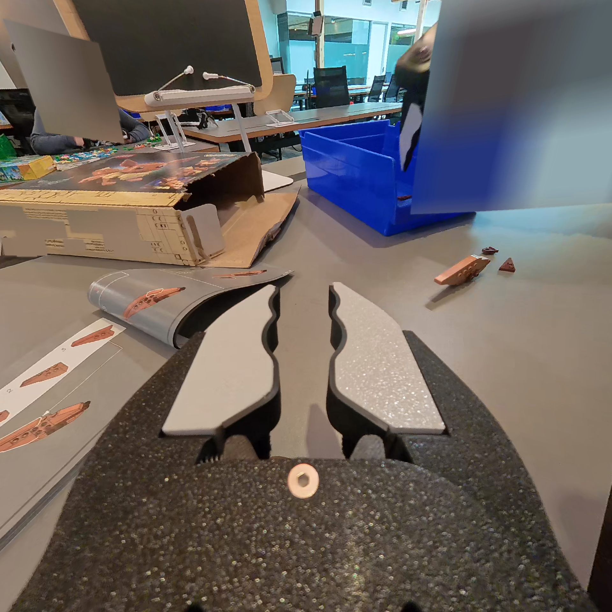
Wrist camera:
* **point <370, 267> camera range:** 0.311 meters
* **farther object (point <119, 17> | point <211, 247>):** point <119, 17>
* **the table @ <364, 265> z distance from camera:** 0.317 meters
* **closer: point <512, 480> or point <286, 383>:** point <512, 480>
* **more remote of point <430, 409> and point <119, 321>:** point <119, 321>
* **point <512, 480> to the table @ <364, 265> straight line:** 0.279 meters
